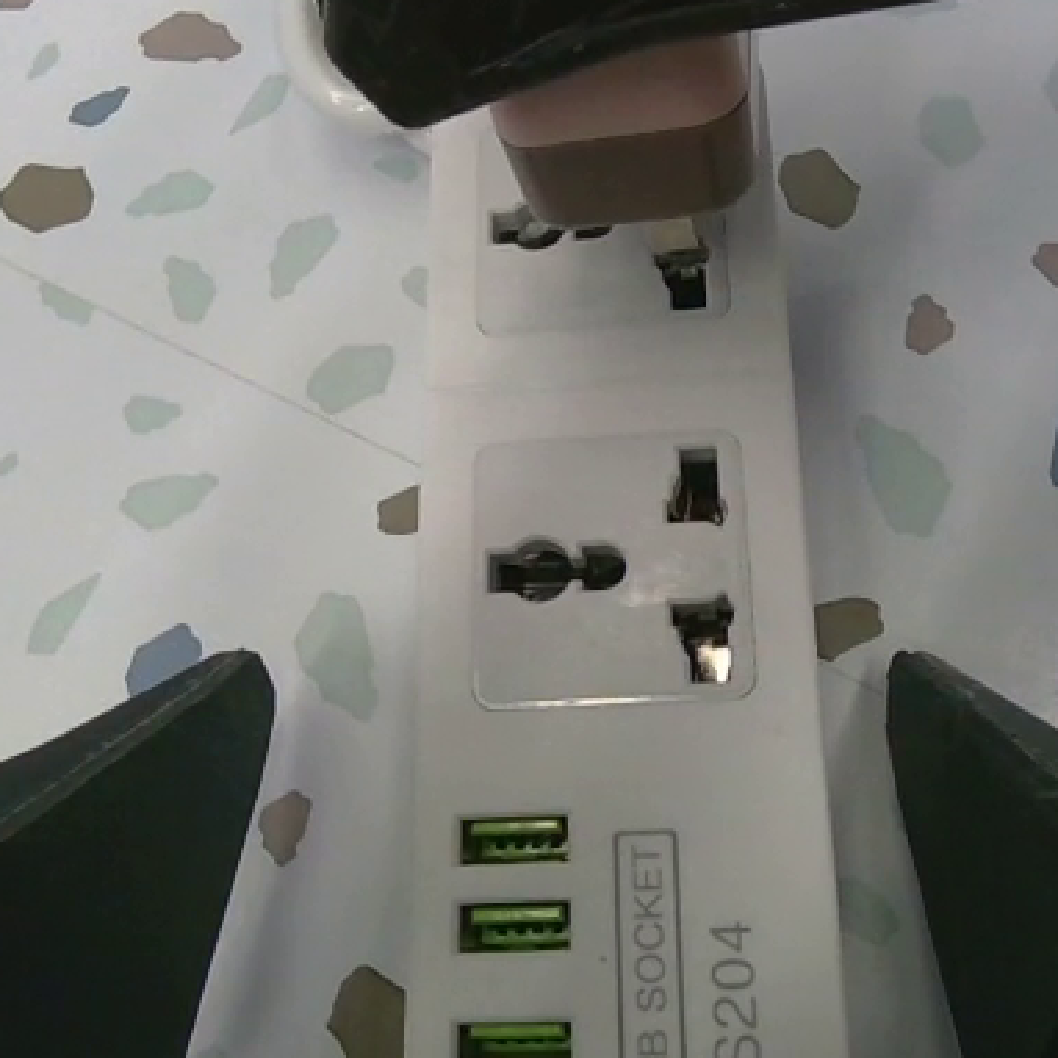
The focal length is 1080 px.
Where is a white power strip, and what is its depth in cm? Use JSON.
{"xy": [627, 990], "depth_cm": 11.8}
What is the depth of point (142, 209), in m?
0.195
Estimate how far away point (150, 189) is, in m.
0.196
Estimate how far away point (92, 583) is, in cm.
17.2
